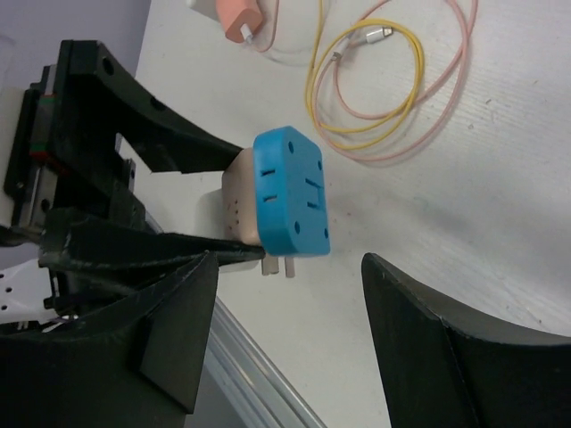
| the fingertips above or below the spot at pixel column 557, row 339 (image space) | above |
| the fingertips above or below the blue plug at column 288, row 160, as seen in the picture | below |
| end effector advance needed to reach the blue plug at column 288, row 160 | 4.4cm |
